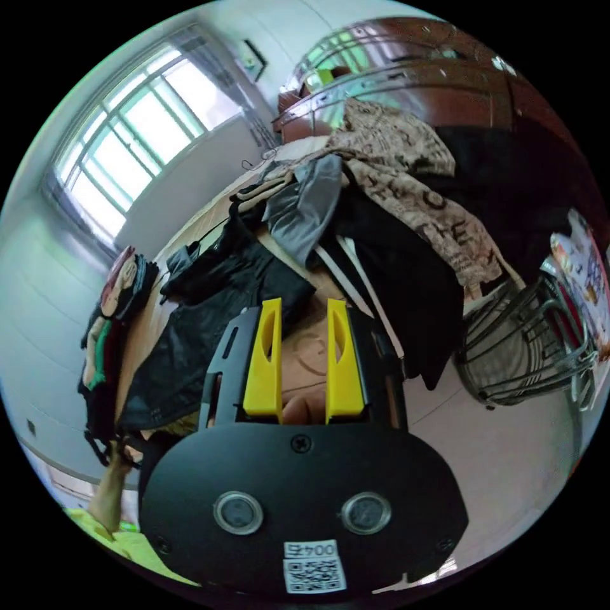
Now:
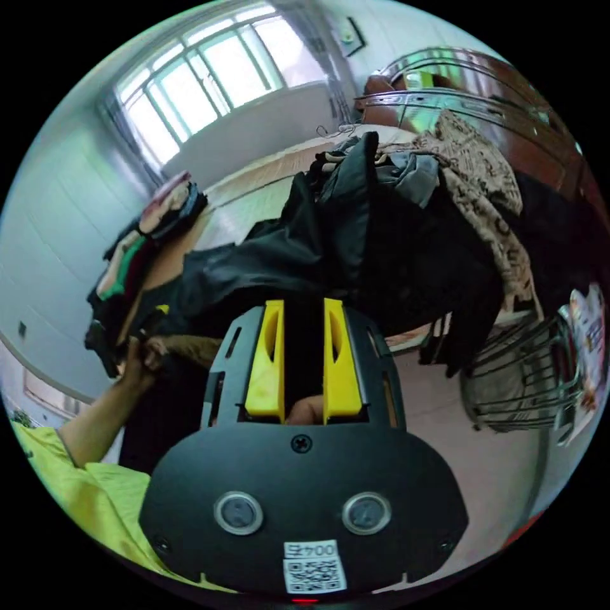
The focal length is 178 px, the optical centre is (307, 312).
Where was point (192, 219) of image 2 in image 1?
[146, 292]
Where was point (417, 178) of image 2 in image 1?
[317, 186]
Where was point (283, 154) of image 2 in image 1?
[217, 200]
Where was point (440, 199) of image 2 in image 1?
[350, 199]
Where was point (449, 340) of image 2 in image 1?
[409, 359]
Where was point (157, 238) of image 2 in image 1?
[121, 318]
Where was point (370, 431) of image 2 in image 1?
on the gripper
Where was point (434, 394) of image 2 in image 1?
[433, 392]
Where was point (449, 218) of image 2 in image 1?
[364, 218]
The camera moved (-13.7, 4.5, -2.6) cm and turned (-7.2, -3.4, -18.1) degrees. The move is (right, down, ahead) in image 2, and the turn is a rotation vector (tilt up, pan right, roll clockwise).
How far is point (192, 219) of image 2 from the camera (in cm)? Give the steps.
Same point in image 1: (146, 292)
Lens distortion: too large to triangulate
Estimated depth ≈ 88.4 cm
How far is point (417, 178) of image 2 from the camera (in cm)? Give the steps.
Same point in image 1: (317, 186)
Lens distortion: too large to triangulate
Estimated depth ≈ 30.0 cm
